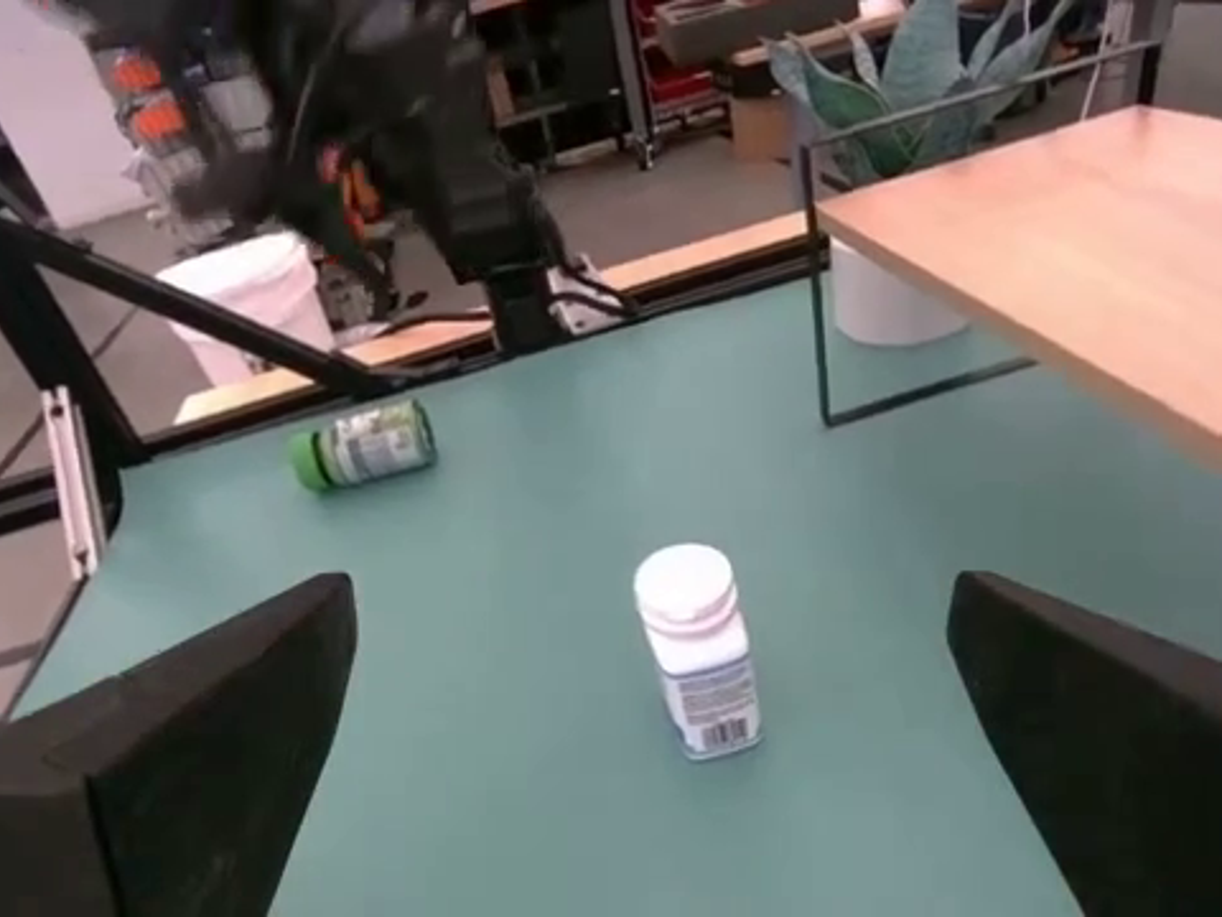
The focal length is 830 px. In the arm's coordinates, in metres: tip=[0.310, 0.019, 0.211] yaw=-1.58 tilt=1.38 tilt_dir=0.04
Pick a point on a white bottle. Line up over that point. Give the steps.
White bottle: at (693, 650)
Where the gripper would land: below the image
Gap right in the image ≈ -0.006 m
Gap up in the image ≈ 0.147 m
Image right, in the arm's axes = (cos(yaw), sin(yaw)) = (cos(-1.58), sin(-1.58)) = (-0.009, -1.000)
Image up, in the arm's axes = (-sin(yaw), cos(yaw)) = (1.000, -0.009)
Move = gap right × image right + gap up × image up = -0.006 × (-0.009, -1.000) + 0.147 × (1.000, -0.009) = (0.147, 0.005) m
Target = tip + move = (0.310, 0.019) + (0.147, 0.005) = (0.457, 0.024) m
Length of the move = √(0.147² + 0.005²) = 0.147 m
Lined up to begin with (within 0.02 m)? 0.147 ≥ 0.02, so no
